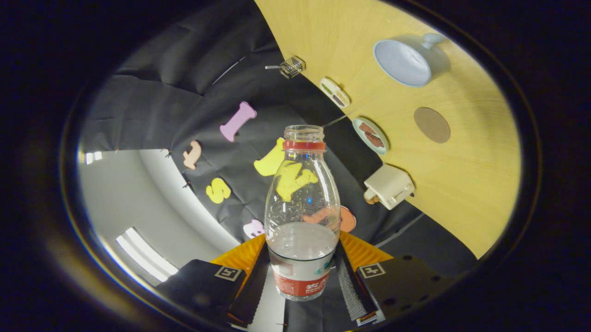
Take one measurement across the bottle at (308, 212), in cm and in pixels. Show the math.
True span ≈ 5.1 cm
Opposite edges: (265, 211), (340, 214)
Span in the image = √((340 − 265)² + (214 − 211)²) = 75 px
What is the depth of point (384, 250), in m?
0.789
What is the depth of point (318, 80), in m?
0.596
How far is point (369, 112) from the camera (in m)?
0.466
